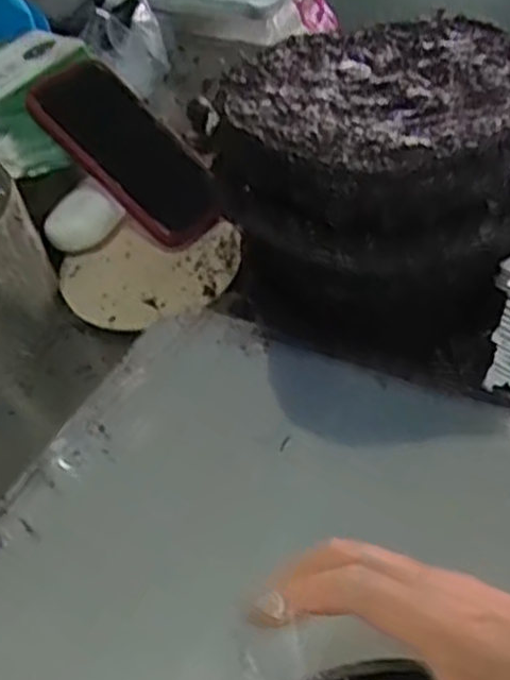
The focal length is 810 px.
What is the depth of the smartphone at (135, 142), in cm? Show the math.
Edge pixels: (49, 74), (206, 232)
Actual span across the line of sight ≈ 17.9 cm
Span in pixels = √((206 − 49)² + (232 − 74)²) = 223 px
Distance = focal length × actual span / span in pixels = 810 × 17.9 / 223 = 65.0 cm
